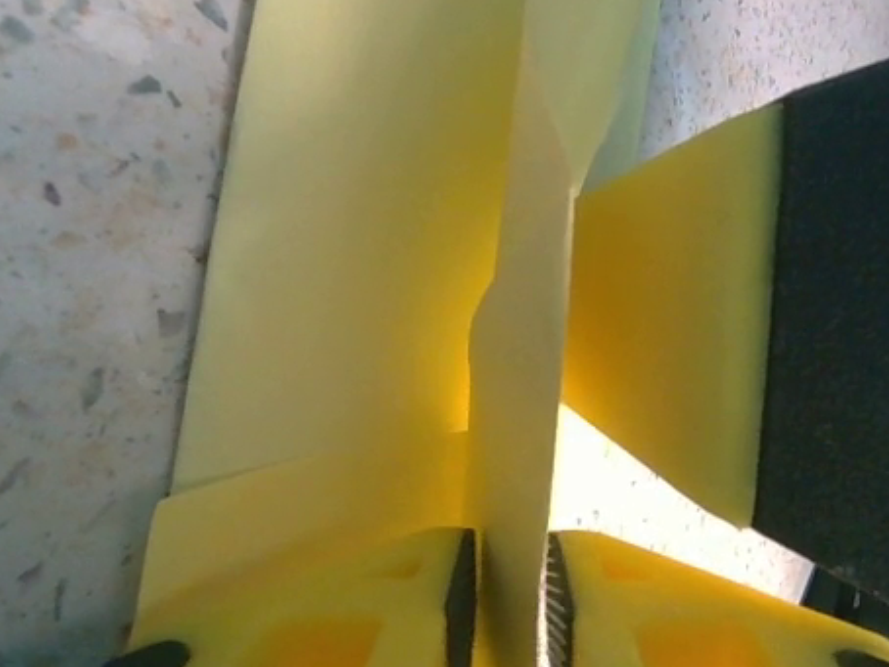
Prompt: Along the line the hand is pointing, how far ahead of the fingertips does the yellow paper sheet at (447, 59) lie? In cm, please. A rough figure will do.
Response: 4 cm.

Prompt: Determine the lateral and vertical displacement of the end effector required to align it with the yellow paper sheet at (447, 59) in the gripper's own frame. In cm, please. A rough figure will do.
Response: Left by 1 cm / up by 5 cm.

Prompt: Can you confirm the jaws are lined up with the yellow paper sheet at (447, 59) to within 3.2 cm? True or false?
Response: False.

